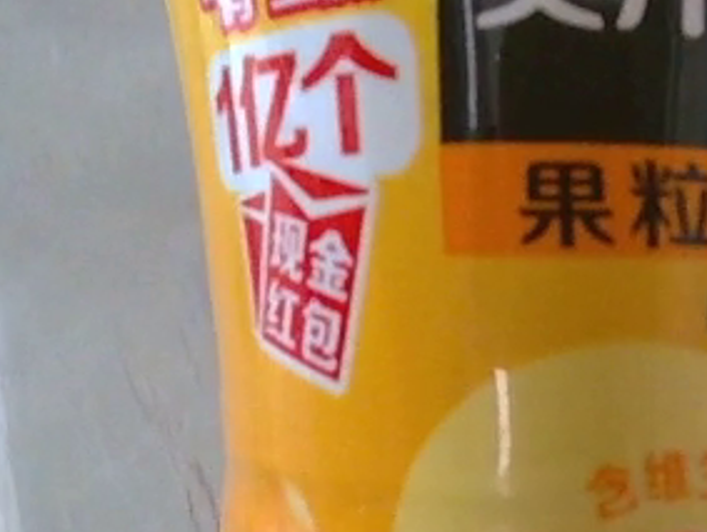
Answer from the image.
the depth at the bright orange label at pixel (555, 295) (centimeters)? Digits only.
5.4
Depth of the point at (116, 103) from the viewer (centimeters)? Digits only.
19.4
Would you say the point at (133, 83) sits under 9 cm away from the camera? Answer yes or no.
No.
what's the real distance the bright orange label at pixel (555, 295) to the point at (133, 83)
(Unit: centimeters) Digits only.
15.5
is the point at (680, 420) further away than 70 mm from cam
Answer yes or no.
No.
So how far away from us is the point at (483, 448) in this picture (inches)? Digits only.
2.1
